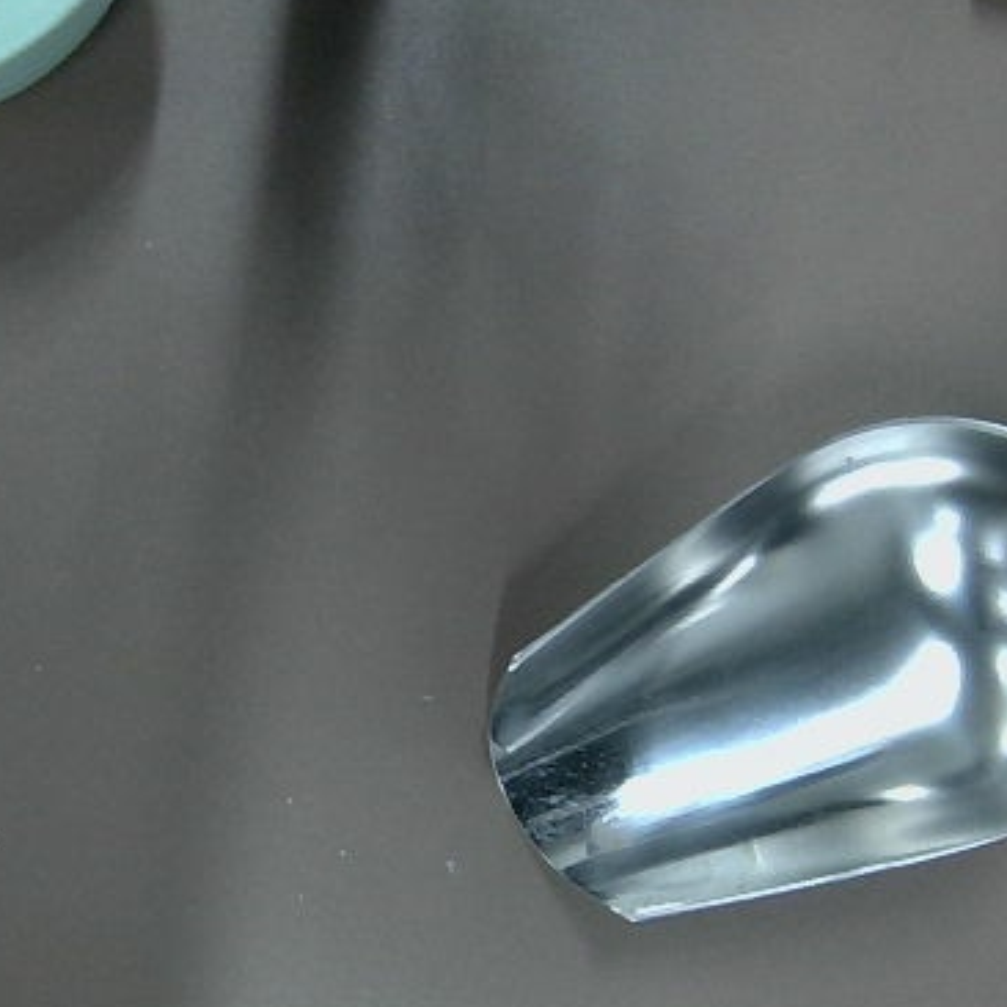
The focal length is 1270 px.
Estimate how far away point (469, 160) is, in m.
0.328
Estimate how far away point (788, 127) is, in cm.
32.9
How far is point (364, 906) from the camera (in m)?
0.323
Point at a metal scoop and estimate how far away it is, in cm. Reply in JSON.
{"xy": [884, 664], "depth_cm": 30.4}
